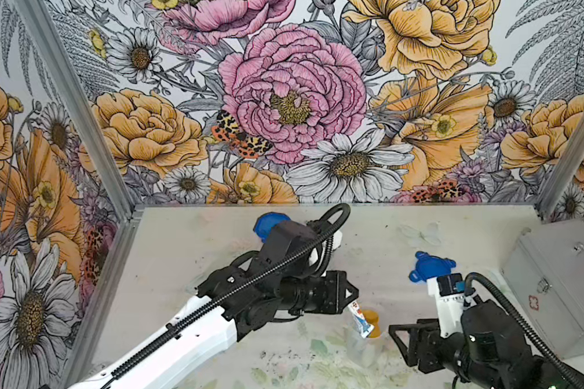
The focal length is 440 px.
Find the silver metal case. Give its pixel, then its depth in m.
(571, 268), 0.935 m
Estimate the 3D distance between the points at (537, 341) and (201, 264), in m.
0.831
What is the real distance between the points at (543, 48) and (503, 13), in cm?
12.9
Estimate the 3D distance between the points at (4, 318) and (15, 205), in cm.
20.8
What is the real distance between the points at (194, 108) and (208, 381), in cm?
62.4
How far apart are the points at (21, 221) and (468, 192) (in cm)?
108.3
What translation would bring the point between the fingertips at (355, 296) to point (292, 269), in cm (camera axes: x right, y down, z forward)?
-9.7, -5.5, -15.9
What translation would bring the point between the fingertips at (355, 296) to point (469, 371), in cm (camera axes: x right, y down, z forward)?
14.5, 8.7, -14.3
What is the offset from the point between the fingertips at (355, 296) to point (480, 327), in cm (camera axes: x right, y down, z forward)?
13.9, 1.5, -20.2
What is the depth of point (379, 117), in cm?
106.3
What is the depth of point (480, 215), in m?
1.255
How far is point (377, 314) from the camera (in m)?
0.875
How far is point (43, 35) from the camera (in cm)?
87.4
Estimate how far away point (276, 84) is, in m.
0.992
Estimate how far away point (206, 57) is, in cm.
94.4
